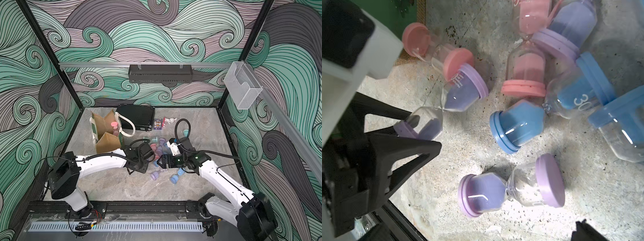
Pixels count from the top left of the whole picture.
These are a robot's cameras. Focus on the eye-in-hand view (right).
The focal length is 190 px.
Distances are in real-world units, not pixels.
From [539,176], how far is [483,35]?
0.174 metres

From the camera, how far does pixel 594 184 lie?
0.177m

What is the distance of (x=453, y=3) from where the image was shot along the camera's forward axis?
0.906ft

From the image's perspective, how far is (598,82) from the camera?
14.6 centimetres

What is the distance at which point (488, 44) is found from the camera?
0.800ft

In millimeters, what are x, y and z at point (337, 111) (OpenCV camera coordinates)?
(-89, -5, 114)

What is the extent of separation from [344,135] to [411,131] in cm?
7.8

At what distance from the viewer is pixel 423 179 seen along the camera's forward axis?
0.297m

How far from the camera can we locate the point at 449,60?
0.715 feet

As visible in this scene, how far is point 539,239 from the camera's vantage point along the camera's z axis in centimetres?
19.9

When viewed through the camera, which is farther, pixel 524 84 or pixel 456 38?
pixel 456 38

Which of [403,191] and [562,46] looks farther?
[403,191]

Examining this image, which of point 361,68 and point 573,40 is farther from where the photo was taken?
point 573,40

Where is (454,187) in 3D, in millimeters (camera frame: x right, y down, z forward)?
(-40, 86, 263)

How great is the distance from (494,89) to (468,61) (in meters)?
0.044

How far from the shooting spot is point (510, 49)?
0.229m

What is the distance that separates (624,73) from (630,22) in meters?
0.041
